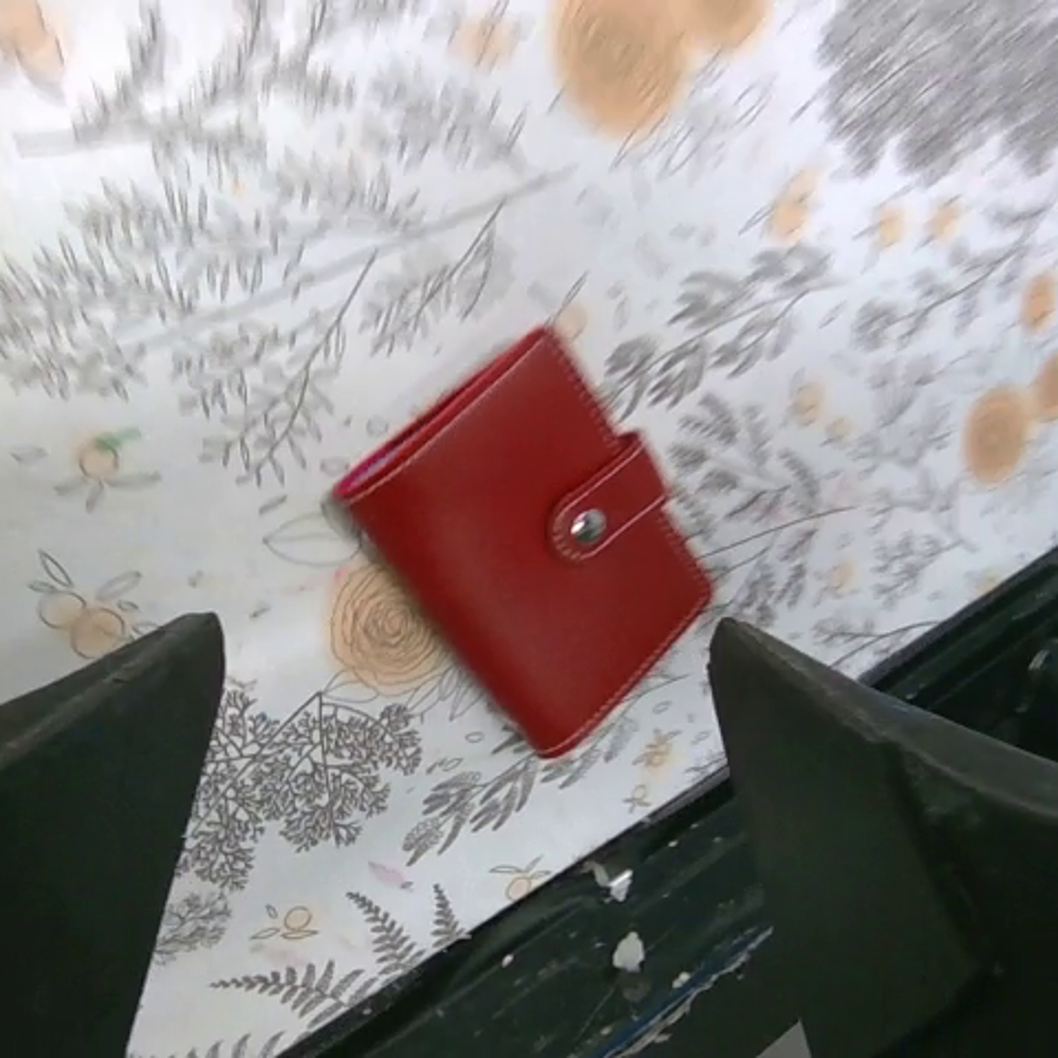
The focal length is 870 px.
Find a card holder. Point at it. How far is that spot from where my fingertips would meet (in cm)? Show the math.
Where the fingertips would meet: pixel (464, 641), depth ≈ 14.9 cm
Card holder: pixel (514, 512), depth ≈ 23.3 cm
Forward = object depth − fingertip depth = 23.3 − 14.9 = 8.4 cm
Right of the fingertips ≈ 1.2 cm
Down from the fingertips ≈ -2.5 cm
Distance = √(forward² + right² + down²) = √(8.4² + 1.2² + (-2.5)²) = 8.8 cm
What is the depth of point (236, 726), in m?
0.228
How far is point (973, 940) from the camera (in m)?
0.074
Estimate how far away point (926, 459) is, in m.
0.329
